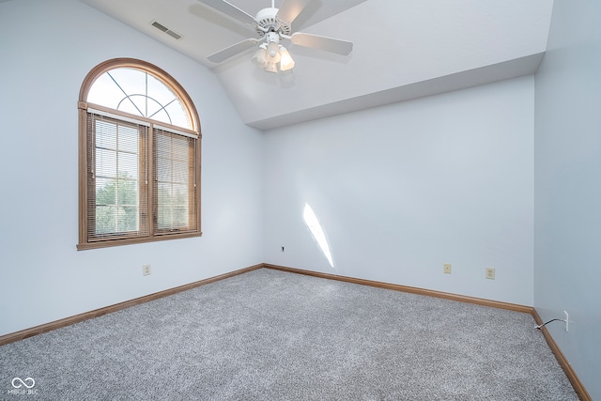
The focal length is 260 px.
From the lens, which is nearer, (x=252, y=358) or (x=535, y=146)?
(x=252, y=358)

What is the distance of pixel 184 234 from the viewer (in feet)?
10.8

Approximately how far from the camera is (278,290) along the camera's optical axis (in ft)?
10.7

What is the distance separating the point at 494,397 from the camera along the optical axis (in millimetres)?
1438

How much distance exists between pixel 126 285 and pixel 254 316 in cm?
142

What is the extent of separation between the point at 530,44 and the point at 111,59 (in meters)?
3.78

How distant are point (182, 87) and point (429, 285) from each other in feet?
12.5

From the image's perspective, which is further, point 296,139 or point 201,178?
point 296,139

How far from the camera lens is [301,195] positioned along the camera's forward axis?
4.04 meters

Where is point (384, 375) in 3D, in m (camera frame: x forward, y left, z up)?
(1.63, -0.52, -1.08)

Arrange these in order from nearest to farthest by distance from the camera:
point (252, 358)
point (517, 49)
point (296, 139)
point (252, 358) < point (517, 49) < point (296, 139)

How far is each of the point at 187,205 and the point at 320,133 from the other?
82.3 inches

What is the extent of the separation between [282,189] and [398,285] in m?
2.19

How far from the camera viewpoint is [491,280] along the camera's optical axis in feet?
8.88

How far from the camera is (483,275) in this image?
108 inches

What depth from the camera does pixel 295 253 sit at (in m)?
4.12

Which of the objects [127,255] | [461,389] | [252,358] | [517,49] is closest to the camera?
[461,389]

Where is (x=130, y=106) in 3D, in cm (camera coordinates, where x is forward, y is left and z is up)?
(283, 182, 101)

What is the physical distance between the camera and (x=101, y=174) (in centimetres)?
259

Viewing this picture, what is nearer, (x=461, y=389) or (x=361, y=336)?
(x=461, y=389)

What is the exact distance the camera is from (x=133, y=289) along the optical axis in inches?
110

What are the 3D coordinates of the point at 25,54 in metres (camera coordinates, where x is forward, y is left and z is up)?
(2.12, 2.21, 1.17)

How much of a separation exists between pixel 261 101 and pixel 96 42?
182cm
